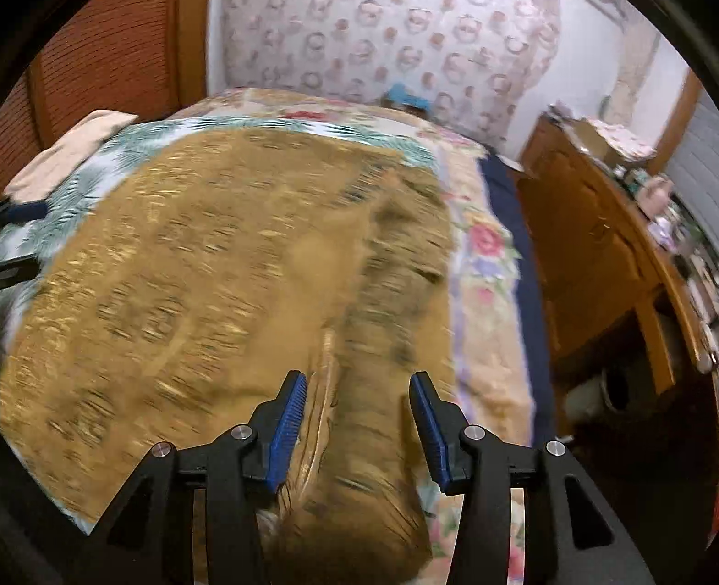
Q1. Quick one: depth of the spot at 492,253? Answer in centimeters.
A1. Approximately 58.4 cm.

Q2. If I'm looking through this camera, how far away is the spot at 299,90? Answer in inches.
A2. Approximately 64.3 in.

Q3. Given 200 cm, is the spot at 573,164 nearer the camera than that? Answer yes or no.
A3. Yes.

